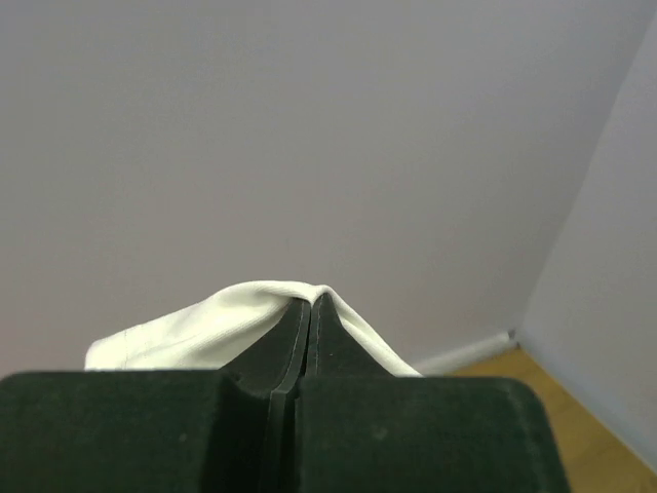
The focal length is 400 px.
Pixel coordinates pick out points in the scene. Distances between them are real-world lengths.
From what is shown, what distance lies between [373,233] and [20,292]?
40.6 centimetres

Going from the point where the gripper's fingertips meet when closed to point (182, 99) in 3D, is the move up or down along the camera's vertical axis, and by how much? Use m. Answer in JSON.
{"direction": "up", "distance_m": 0.159}

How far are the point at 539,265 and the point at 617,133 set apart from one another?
0.264 metres

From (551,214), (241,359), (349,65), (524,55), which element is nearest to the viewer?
(241,359)

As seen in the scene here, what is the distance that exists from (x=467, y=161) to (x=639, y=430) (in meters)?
0.569

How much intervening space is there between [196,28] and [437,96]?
28.0 centimetres

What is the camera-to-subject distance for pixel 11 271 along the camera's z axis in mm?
385

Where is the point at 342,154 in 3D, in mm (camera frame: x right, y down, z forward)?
(13, -113, 468)

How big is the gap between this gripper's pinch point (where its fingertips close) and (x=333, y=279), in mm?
419

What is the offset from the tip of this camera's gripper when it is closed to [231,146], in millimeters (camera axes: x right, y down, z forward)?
(-95, -126, 260)

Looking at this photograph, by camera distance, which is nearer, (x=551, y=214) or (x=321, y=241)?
(x=321, y=241)

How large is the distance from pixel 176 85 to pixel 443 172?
351 mm

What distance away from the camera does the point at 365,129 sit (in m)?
0.464

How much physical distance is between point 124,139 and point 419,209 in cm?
37.3

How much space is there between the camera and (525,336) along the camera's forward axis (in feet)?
2.861

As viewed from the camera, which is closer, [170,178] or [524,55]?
[170,178]

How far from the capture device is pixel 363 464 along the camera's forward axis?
0.030 meters

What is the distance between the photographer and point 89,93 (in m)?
0.336

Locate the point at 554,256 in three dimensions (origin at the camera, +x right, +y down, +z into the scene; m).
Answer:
(0.438, 0.009, 0.782)

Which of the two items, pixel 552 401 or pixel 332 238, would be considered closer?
pixel 332 238

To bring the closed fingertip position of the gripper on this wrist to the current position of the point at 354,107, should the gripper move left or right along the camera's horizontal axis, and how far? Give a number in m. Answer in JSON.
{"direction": "right", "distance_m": 0.032}

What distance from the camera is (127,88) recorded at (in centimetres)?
34.6

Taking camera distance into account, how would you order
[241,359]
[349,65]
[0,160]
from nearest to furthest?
1. [241,359]
2. [0,160]
3. [349,65]

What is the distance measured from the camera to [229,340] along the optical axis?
0.157 m

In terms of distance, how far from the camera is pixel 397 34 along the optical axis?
16.59 inches

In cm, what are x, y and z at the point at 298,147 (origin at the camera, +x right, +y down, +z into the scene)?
(-3.6, -11.4, 44.0)

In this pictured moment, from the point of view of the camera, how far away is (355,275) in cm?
58.2
